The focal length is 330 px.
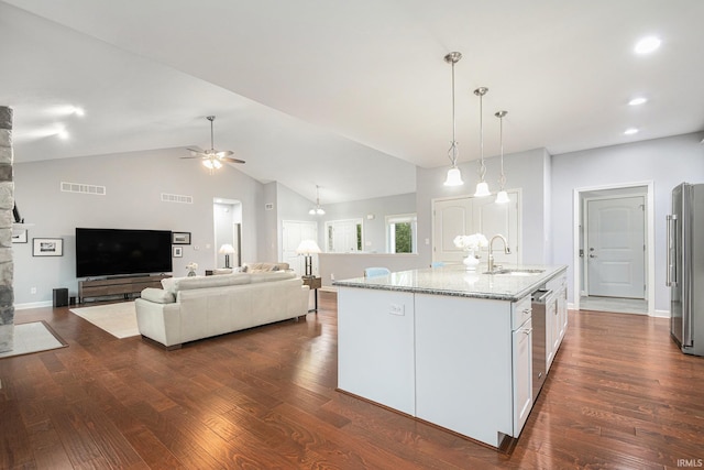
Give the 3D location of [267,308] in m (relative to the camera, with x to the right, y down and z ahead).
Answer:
(-1.20, 1.05, 4.75)

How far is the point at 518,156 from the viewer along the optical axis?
18.5ft

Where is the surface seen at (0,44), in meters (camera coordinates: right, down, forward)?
(-3.05, -1.65, 2.90)

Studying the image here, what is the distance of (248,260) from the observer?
411 inches

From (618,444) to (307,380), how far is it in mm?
2148

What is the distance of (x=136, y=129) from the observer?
6461 mm

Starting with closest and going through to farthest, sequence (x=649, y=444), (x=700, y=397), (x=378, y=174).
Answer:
(x=649, y=444), (x=700, y=397), (x=378, y=174)

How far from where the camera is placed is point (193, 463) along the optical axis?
1.79m

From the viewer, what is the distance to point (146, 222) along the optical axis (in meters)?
8.20

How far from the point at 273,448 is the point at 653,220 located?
603 centimetres

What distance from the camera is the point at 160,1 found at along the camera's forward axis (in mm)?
2037

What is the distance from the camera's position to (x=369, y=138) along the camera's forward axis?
4.83 m

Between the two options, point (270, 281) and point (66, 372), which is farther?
point (270, 281)

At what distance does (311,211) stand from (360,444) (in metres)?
8.81

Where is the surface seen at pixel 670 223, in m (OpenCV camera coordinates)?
(3.54, -0.12, 3.71)

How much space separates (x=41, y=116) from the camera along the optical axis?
181 inches

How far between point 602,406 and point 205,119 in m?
7.48

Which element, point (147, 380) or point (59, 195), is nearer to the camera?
point (147, 380)

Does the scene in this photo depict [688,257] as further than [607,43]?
Yes

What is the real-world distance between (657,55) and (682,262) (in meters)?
2.18

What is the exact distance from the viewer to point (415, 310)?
7.30 feet

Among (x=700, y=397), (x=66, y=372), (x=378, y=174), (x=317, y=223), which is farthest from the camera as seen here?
(x=317, y=223)

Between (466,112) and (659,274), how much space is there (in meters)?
3.95
